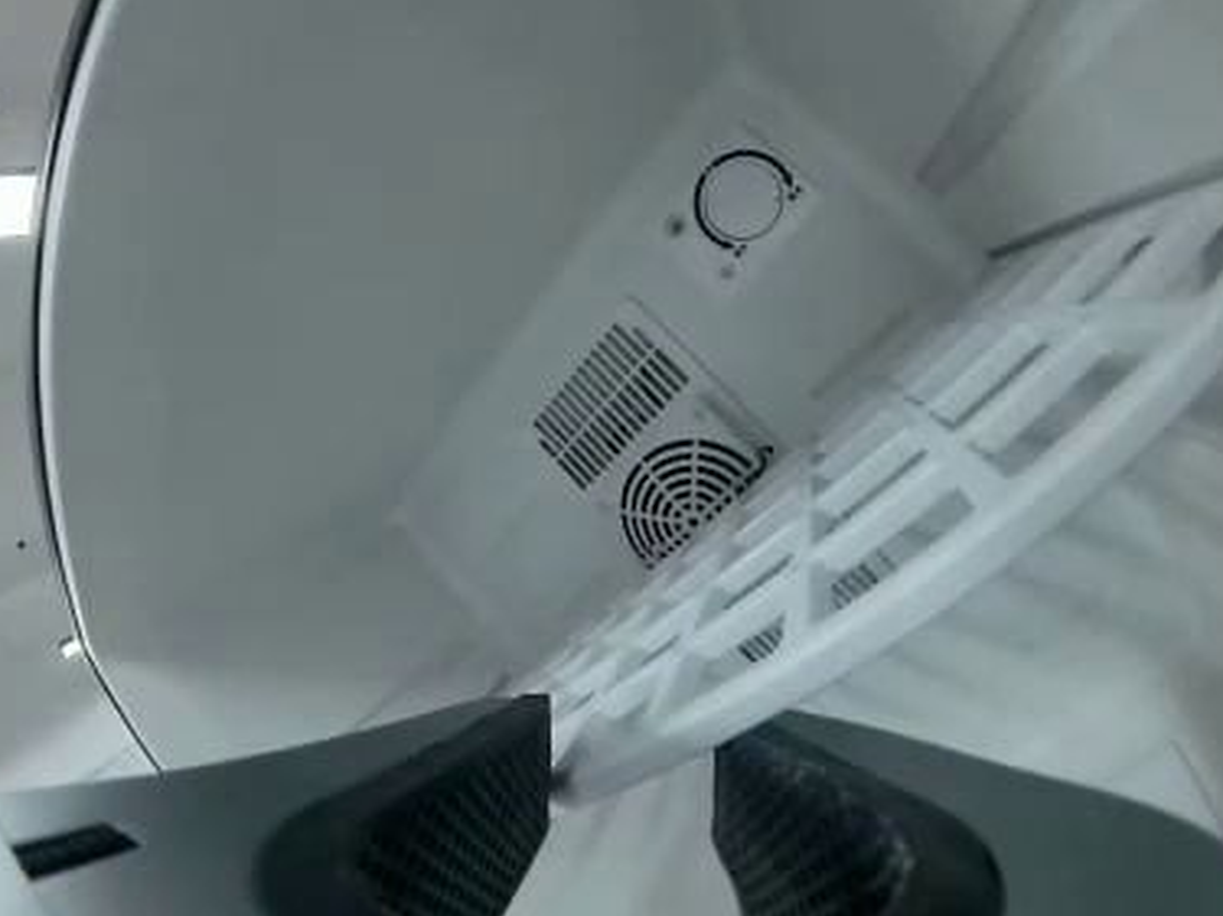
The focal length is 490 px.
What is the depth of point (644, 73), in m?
0.164
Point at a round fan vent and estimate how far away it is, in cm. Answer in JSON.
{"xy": [686, 497], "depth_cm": 23.8}
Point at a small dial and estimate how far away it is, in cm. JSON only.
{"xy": [741, 200], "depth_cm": 20.2}
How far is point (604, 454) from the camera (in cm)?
25.9
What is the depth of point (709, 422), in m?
0.232
